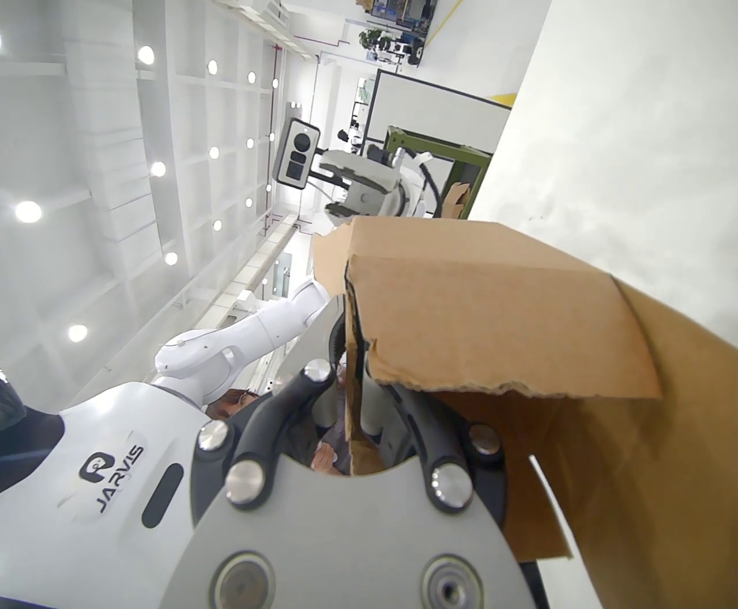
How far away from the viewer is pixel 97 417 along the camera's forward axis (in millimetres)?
339

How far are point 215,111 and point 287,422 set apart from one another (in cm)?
665.9

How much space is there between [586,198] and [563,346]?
0.968 feet

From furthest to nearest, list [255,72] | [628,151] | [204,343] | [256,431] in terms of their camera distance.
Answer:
[255,72], [204,343], [628,151], [256,431]

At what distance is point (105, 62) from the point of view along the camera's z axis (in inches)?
123.91

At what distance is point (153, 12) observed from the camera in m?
3.437

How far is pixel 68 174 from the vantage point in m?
3.232

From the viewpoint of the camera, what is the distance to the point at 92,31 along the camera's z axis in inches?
113.63

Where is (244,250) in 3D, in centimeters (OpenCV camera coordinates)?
(-275.6, -93.2, 665.3)

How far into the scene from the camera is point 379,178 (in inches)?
9.72

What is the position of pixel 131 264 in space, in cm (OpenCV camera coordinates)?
(-351.9, -36.8, 416.0)

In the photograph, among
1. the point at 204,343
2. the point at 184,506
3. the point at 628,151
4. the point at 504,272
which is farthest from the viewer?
the point at 204,343

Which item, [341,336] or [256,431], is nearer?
[256,431]

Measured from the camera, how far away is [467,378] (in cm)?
6.8

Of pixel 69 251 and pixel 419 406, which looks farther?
pixel 69 251

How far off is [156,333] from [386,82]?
17.075ft

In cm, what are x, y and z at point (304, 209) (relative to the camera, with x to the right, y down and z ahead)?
(-133.4, -200.4, 688.6)

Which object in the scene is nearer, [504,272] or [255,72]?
[504,272]

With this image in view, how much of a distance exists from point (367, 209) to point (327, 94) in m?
7.296

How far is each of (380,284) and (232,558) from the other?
0.070 meters

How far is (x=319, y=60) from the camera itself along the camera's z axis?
5.973 meters

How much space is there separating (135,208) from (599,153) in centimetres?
535.9

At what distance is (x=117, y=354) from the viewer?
13.116 ft
